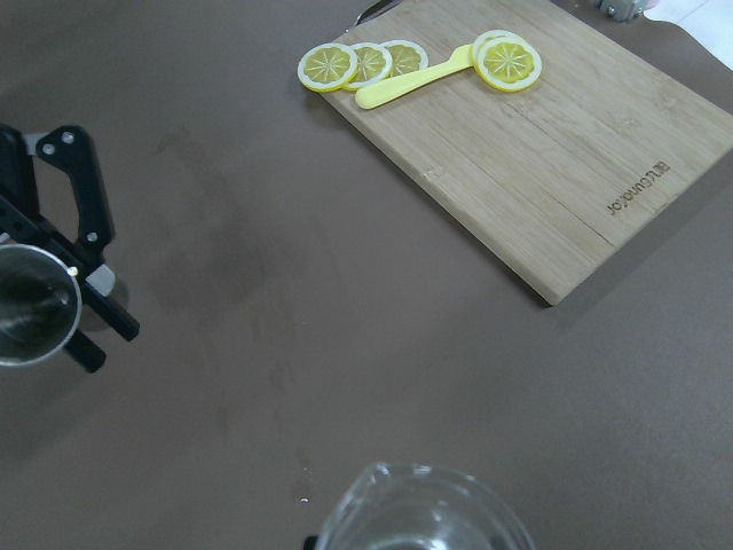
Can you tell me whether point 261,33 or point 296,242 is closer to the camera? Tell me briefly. Point 296,242 is closer.
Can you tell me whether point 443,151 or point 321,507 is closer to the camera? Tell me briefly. Point 321,507 is closer.
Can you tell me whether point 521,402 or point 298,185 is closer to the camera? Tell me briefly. Point 521,402 is closer.
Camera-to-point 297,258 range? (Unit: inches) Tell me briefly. About 17.1 inches.
